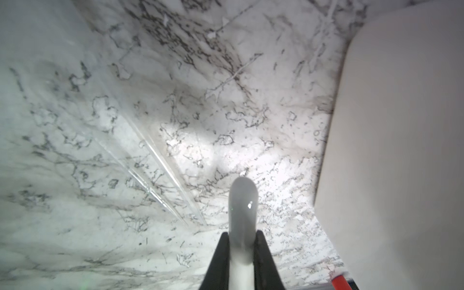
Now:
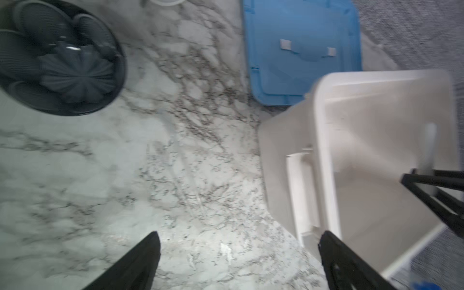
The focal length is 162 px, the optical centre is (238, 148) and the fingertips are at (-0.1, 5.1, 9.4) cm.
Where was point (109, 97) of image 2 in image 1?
out of view
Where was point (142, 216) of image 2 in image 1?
[77, 219]
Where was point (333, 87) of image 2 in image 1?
out of view
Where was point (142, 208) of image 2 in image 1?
[73, 209]
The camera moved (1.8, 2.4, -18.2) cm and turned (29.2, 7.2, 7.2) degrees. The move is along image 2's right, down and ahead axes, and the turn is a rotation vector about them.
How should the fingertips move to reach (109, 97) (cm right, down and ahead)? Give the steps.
Same point in image 1: out of view, so can't triangulate
Depth by eye ≈ 19.0 cm
Right of the camera ≈ -15.2 cm
Down from the camera ≈ -5.6 cm
Offset = (right, down, depth) - fingertips = (-15.2, -5.6, 19.0) - (-0.1, 5.1, 9.4) = (-15.1, -10.7, 9.6) cm
Between the fingers? no
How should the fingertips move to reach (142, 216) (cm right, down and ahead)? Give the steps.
Same point in image 1: (77, 219)
Lens distortion: small
Corrected for the turn = (77, 219) rotated by (-29.2, -7.2, -7.2) degrees = (-82, 455)
Shift in y = 455 - 216 = 239 px
Pixels from centre = 455 - 148 = 307 px
Depth = (focal length × move down - pixels from centre × move ahead) / shift = (162 × 2.4 - 307 × (-18.2)) / 239 = (388.8 - (-5587.4)) / 239 = 5976.2 / 239 = 25.0 cm
Right of the camera ≈ -15.0 cm
Down from the camera ≈ 9.8 cm
Offset = (right, down, depth) - fingertips = (-15.0, 9.8, 25.0) - (-0.1, 5.1, 9.4) = (-14.9, 4.7, 15.6) cm
Between the fingers? no
